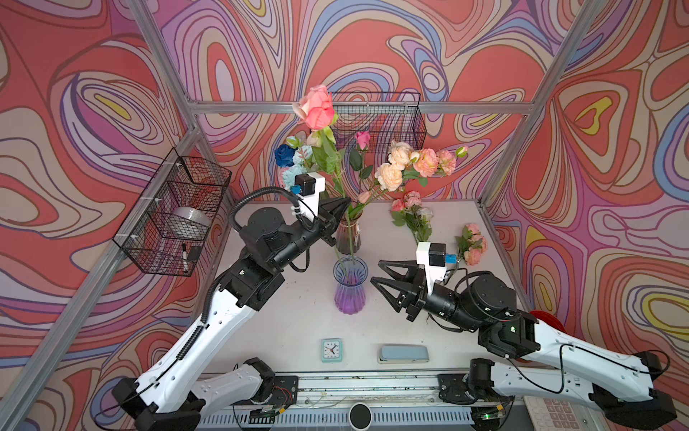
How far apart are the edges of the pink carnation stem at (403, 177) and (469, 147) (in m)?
0.19
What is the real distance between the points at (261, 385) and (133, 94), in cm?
82.0
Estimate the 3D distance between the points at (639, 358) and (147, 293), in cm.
109.8
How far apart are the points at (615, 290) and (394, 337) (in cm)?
58.7
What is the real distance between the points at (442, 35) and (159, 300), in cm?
116.7
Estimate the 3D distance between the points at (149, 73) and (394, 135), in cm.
82.0
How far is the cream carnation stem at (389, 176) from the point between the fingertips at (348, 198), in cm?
20.2
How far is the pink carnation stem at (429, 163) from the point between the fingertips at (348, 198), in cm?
28.0
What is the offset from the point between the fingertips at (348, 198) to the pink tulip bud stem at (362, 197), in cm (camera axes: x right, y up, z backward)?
4.7, 3.1, -26.7
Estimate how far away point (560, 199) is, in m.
0.83
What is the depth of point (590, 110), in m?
0.73
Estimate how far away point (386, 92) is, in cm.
92.4
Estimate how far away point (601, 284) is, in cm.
69.6
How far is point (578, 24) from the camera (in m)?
0.75
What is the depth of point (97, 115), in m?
0.59
